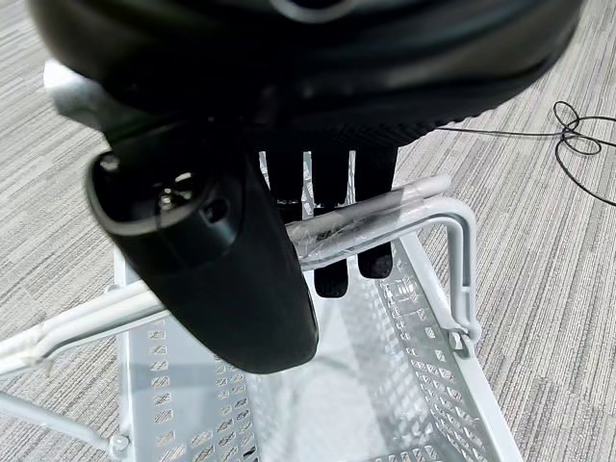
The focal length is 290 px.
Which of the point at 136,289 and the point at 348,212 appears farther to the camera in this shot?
the point at 136,289

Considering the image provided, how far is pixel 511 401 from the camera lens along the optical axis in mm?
535

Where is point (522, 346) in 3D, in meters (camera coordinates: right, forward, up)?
(0.439, 0.594, -0.215)

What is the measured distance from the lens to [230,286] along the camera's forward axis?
0.061 meters

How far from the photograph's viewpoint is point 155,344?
0.844ft

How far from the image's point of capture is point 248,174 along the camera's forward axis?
0.062 metres

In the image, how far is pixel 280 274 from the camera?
70 millimetres

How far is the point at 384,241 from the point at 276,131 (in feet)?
0.182

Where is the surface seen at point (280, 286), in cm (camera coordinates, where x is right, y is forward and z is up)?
(-0.7, 7.1, -1.1)

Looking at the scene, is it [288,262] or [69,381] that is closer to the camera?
[288,262]

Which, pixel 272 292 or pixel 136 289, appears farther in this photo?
pixel 136 289

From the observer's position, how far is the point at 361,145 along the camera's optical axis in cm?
8.4

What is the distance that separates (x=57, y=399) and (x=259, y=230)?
0.705 m

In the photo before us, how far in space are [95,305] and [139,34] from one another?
134mm

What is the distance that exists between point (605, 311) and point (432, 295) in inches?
27.73

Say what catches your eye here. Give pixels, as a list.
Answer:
- light grey perforated plastic basket (423, 385)

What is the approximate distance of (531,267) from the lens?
684 mm

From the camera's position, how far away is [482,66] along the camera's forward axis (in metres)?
0.051
